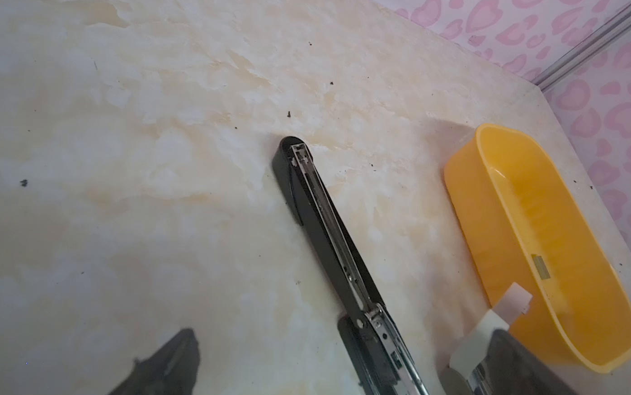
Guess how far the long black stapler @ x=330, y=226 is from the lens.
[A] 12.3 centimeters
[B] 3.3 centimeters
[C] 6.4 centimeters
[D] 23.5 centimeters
[D]

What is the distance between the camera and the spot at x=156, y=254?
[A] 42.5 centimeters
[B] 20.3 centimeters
[B]

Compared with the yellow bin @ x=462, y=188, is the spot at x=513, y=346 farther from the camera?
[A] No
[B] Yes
[A]

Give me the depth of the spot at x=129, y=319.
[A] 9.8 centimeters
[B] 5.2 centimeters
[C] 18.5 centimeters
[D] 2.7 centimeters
[C]

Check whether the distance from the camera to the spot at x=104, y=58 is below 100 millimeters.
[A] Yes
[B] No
[B]

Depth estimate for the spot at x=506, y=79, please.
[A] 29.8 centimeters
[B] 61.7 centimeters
[B]

